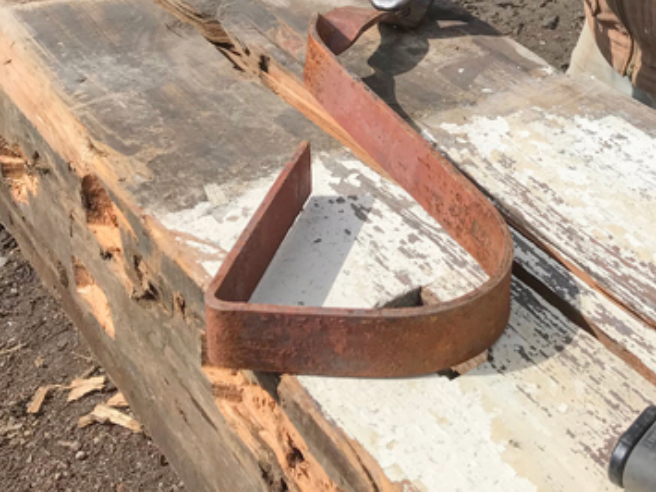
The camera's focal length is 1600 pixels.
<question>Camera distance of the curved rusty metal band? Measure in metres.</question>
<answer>About 1.38 metres.</answer>
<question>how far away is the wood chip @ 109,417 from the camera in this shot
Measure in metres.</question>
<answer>About 2.22 metres.</answer>
